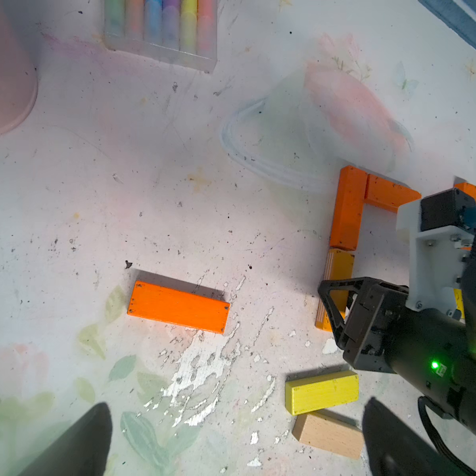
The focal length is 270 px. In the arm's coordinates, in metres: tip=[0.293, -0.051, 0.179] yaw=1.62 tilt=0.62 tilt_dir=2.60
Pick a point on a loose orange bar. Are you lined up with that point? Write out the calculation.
Loose orange bar: at (179, 307)
Where the gripper would land if lowered straight down: (173, 320)
Error right in the picture ≈ 0.006 m
Error up in the picture ≈ 0.011 m
Picture right, in the arm's axes = (cos(yaw), sin(yaw)) = (cos(1.62), sin(1.62)) = (-0.049, 0.999)
Picture up, in the arm's axes = (-sin(yaw), cos(yaw)) = (-0.999, -0.049)
Move = error right × picture right + error up × picture up = 0.006 × (-0.049, 0.999) + 0.011 × (-0.999, -0.049) = (-0.011, 0.005) m
Target = tip + move = (0.293, -0.051) + (-0.011, 0.005) = (0.282, -0.046) m
Distance to move = √((-0.011)² + 0.005²) = 0.012 m
Lined up (within 0.02 m)? 0.012 < 0.02, so yes
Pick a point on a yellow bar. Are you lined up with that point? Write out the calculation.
Yellow bar: at (321, 392)
Where the gripper would land if lowered straight down: (173, 320)
Error right in the picture ≈ 0.159 m
Error up in the picture ≈ -0.085 m
Picture right, in the arm's axes = (cos(yaw), sin(yaw)) = (cos(1.62), sin(1.62)) = (-0.049, 0.999)
Picture up, in the arm's axes = (-sin(yaw), cos(yaw)) = (-0.999, -0.049)
Move = error right × picture right + error up × picture up = 0.159 × (-0.049, 0.999) + (-0.085) × (-0.999, -0.049) = (0.077, 0.163) m
Target = tip + move = (0.293, -0.051) + (0.077, 0.163) = (0.370, 0.112) m
Distance to move = √(0.077² + 0.163²) = 0.180 m
Lined up (within 0.02 m)? 0.180 ≥ 0.02, so no
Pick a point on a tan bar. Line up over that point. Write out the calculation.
Tan bar: at (327, 434)
Where the gripper would land if lowered straight down: (173, 320)
Error right in the picture ≈ 0.167 m
Error up in the picture ≈ -0.129 m
Picture right, in the arm's axes = (cos(yaw), sin(yaw)) = (cos(1.62), sin(1.62)) = (-0.049, 0.999)
Picture up, in the arm's axes = (-sin(yaw), cos(yaw)) = (-0.999, -0.049)
Move = error right × picture right + error up × picture up = 0.167 × (-0.049, 0.999) + (-0.129) × (-0.999, -0.049) = (0.121, 0.173) m
Target = tip + move = (0.293, -0.051) + (0.121, 0.173) = (0.414, 0.122) m
Distance to move = √(0.121² + 0.173²) = 0.211 m
Lined up before the move (within 0.02 m)? 0.211 ≥ 0.02, so no
